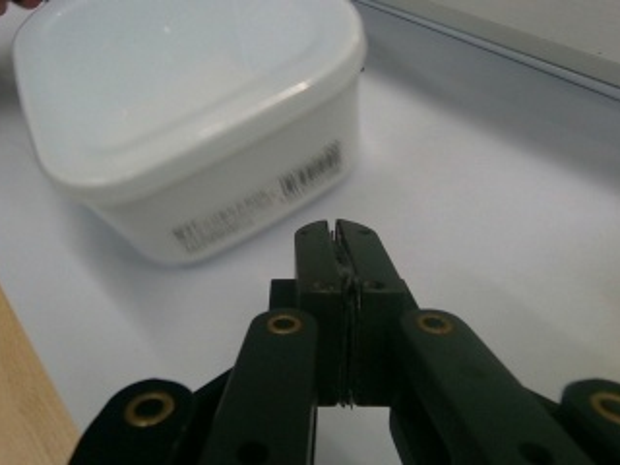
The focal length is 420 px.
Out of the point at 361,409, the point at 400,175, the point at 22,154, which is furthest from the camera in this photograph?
the point at 22,154

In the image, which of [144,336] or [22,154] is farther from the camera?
[22,154]

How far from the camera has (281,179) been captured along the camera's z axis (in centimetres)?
15.7

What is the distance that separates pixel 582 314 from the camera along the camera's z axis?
0.461 ft

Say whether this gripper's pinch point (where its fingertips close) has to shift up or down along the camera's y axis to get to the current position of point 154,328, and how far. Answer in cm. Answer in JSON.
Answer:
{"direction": "down", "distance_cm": 3.1}

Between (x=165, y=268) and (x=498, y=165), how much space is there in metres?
0.144

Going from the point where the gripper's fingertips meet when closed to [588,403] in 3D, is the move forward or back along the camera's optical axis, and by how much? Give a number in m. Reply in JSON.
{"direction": "back", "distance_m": 0.056}

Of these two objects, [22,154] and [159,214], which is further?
[22,154]

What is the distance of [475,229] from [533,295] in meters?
0.031

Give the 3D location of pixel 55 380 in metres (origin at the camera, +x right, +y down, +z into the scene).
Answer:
(-0.097, 0.057, 0.157)

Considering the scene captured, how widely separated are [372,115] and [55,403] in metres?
0.178

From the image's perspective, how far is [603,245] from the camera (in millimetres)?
151

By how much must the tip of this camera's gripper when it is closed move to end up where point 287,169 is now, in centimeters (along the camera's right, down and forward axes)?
(-1.3, -2.9, 4.1)

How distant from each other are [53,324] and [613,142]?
0.239m

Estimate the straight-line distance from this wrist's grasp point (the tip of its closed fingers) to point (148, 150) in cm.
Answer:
6.1

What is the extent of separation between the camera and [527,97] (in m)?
0.190

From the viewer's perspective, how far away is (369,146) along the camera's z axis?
191 mm

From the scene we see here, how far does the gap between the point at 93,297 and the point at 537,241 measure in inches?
6.92

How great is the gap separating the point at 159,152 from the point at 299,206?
69 mm

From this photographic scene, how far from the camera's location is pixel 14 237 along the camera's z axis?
196 millimetres

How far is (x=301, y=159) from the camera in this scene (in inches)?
6.07

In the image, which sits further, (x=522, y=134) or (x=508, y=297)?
(x=522, y=134)

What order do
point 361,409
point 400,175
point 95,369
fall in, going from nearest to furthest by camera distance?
point 361,409, point 95,369, point 400,175

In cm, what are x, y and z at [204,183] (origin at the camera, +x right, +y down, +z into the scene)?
(-3.5, -1.6, 13.9)

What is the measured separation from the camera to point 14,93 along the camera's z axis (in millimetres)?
257

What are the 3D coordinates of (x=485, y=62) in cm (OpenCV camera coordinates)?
(8.4, -8.2, 20.5)

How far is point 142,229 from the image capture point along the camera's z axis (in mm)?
145
